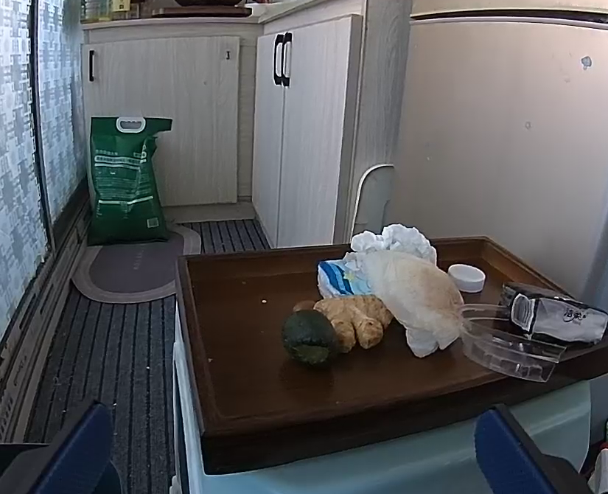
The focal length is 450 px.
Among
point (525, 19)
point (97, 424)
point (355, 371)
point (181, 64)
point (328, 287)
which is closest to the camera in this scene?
point (97, 424)

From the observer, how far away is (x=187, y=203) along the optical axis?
1569 millimetres

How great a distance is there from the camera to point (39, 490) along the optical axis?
6.5cm

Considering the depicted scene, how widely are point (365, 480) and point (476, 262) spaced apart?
25.4 centimetres

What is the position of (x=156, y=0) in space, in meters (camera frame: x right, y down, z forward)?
(-0.540, -0.933, 1.456)

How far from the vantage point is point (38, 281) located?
907mm

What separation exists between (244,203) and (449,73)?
1176 mm

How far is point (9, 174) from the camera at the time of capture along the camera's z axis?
76.0 cm

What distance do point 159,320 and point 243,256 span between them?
77.8 cm

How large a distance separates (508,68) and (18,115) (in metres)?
0.902

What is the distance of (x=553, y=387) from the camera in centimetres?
23.2

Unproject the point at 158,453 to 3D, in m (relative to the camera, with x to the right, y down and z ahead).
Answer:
(-0.240, 0.338, 0.666)

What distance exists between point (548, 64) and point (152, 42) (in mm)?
1294

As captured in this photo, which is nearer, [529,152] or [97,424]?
[97,424]

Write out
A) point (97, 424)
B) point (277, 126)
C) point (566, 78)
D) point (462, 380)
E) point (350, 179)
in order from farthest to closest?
1. point (277, 126)
2. point (350, 179)
3. point (566, 78)
4. point (462, 380)
5. point (97, 424)

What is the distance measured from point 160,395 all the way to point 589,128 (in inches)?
31.43

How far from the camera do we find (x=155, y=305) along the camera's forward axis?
3.543 feet

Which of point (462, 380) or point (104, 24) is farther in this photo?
point (104, 24)

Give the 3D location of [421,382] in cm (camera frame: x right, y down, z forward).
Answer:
(6.4, 7.2, 23.1)

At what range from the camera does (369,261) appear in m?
0.288

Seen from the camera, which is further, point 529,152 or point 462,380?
point 529,152

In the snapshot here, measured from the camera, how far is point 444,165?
0.556m

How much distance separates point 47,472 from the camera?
7.0 cm
